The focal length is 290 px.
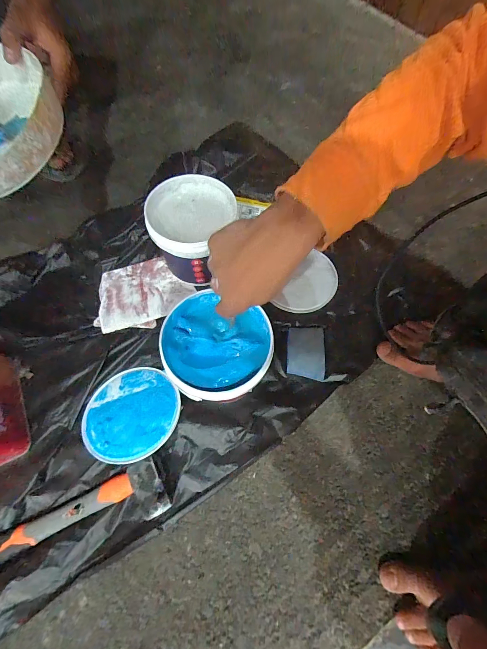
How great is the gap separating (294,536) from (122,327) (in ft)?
1.341

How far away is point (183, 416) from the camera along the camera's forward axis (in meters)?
0.441

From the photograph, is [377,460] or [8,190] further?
[377,460]

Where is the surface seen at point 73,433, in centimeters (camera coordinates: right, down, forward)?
(-25.8, 16.5, 44.7)

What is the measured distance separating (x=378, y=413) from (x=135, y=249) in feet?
1.719

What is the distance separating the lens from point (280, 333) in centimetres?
50.5

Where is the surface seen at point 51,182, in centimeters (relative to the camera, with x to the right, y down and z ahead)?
(-41.6, -30.8, 63.8)

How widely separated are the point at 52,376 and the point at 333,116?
947mm

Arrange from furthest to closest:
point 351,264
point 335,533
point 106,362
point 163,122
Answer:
1. point 163,122
2. point 351,264
3. point 106,362
4. point 335,533

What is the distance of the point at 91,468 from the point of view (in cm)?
42.5

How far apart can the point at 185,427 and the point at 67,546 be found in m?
0.201

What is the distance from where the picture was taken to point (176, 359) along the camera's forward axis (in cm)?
38.2

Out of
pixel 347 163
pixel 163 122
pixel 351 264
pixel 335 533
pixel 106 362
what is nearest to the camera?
pixel 347 163

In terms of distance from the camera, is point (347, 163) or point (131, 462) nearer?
point (347, 163)

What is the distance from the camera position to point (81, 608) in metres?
0.371

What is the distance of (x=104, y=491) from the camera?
0.393 meters

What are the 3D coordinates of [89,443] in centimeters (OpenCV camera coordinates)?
(-21.8, 16.8, 41.7)

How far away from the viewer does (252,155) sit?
2.020 ft

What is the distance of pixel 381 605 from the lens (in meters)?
0.373

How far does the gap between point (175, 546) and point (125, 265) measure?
0.466 m

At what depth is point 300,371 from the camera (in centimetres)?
47.9

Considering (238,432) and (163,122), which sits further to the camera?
(163,122)

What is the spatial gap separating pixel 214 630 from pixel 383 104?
1.953 feet
